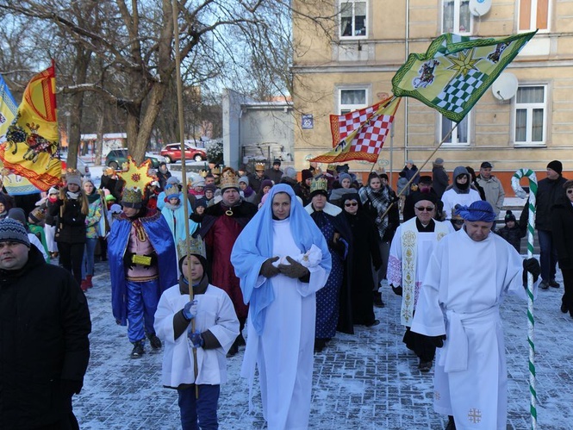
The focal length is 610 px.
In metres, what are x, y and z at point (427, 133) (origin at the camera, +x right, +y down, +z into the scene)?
(5.11, -2.96, 22.01)

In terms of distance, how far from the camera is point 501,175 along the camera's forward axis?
860 inches

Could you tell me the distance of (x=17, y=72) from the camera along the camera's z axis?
17.4 metres

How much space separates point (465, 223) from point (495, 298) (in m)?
0.58

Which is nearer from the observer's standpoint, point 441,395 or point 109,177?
point 441,395

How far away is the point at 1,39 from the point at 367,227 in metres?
15.4

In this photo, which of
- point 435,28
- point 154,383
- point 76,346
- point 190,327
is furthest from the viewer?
point 435,28

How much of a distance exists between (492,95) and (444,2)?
3.76 m

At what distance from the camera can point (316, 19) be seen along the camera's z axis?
16382 millimetres

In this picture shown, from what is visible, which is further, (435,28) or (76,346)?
(435,28)

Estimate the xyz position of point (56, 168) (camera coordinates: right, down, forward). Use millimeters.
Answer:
(-3015, -610, 7945)

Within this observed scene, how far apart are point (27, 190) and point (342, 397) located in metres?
4.81

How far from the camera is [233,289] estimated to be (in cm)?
708

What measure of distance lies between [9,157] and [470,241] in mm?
5923

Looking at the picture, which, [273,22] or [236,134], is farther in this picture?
[236,134]

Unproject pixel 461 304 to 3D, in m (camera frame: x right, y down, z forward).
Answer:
(1.27, 0.65, 4.42)

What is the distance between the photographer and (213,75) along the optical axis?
16.9 meters

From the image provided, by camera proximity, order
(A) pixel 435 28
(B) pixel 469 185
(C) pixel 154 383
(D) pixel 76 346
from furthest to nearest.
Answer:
(A) pixel 435 28
(B) pixel 469 185
(C) pixel 154 383
(D) pixel 76 346

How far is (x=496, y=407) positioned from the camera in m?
4.36

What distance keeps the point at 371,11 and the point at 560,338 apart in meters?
17.2

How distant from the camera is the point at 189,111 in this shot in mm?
25126

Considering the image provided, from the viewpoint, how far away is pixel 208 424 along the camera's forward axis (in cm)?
420

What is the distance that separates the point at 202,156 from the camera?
131ft
